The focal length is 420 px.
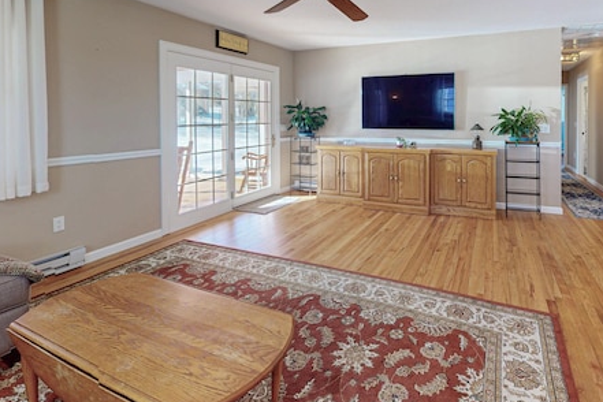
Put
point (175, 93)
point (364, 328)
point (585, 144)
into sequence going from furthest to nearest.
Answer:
point (585, 144) > point (175, 93) > point (364, 328)

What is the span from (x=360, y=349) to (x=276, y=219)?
2.94 m

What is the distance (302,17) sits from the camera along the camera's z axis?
4.60m

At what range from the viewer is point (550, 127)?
570 cm

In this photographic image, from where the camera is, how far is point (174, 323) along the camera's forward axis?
1.74m

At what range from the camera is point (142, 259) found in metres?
3.64

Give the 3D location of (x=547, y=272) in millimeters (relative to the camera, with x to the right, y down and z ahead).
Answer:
(1943, 564, 3659)

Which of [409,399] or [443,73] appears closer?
[409,399]

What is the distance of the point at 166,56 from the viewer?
13.8ft

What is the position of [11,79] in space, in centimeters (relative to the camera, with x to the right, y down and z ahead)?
(-203, -85, 265)

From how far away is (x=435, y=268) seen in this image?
3672mm

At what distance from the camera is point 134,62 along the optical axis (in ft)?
12.5

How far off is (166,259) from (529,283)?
9.59 ft

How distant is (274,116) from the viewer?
256 inches

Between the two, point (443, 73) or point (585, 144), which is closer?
point (443, 73)

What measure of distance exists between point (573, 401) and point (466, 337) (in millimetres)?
579

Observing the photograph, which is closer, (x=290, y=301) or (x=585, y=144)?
(x=290, y=301)

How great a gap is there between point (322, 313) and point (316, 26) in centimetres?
370

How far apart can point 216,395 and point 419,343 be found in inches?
57.8

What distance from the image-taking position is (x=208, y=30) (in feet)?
15.8

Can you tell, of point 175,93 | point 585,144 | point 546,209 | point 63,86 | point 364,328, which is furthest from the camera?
point 585,144

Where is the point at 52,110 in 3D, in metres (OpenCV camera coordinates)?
(-2.00, -0.73, 3.09)

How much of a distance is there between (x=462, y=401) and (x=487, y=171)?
13.3ft
